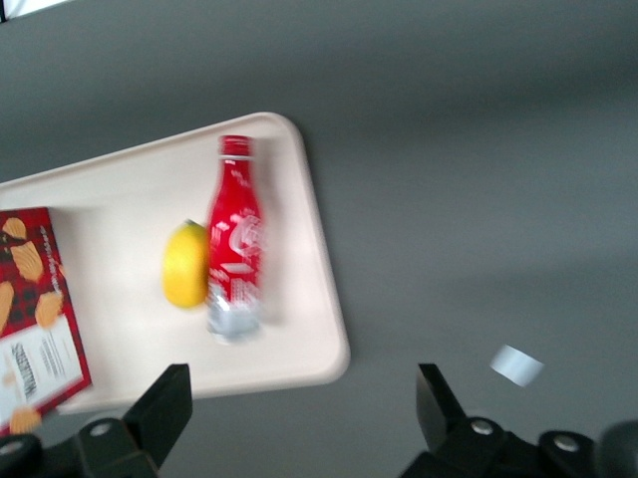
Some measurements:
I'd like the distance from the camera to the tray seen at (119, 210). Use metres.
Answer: It's about 0.405 metres away.
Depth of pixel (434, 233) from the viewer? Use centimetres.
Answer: About 36.5 centimetres.
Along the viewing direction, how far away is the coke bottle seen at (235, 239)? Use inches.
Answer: About 13.6 inches.
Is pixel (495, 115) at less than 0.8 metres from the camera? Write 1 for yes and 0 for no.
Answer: 1
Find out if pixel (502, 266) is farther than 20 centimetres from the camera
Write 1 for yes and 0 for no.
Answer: 1
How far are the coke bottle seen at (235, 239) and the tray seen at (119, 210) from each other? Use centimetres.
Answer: 15.4 centimetres
